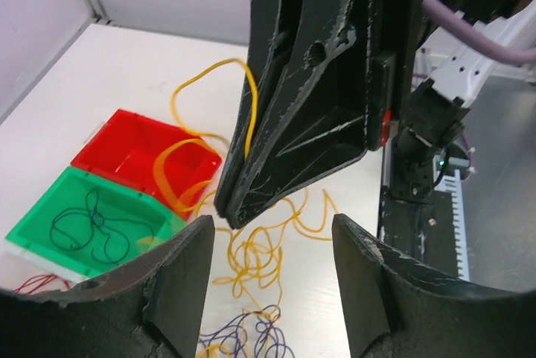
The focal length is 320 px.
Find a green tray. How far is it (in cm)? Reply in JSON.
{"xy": [94, 223], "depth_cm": 48.6}
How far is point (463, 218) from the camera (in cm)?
50.7
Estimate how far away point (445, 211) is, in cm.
51.1
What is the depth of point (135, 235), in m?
0.479
